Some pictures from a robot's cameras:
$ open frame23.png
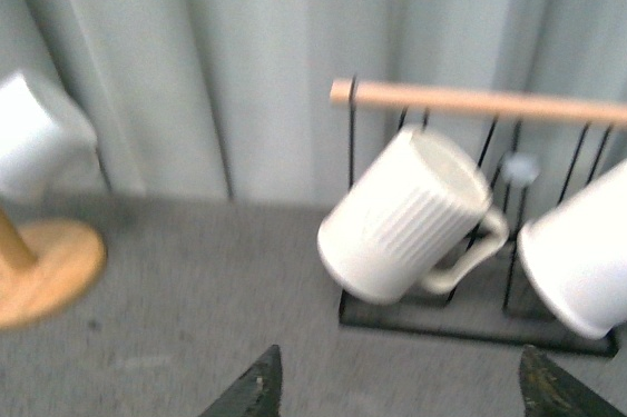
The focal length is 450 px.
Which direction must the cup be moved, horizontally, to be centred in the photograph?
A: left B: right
A: left
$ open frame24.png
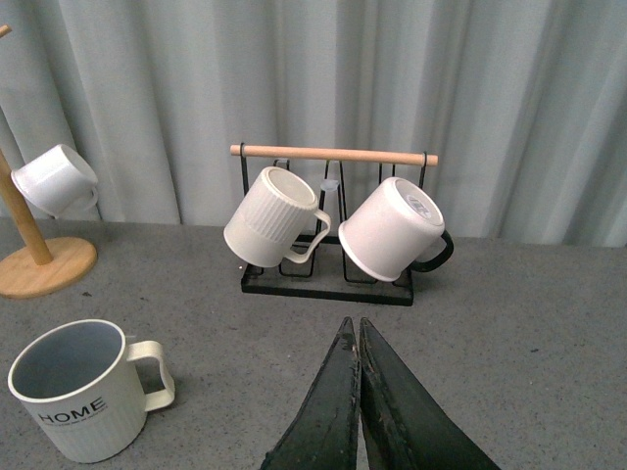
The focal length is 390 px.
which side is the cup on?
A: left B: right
A: left
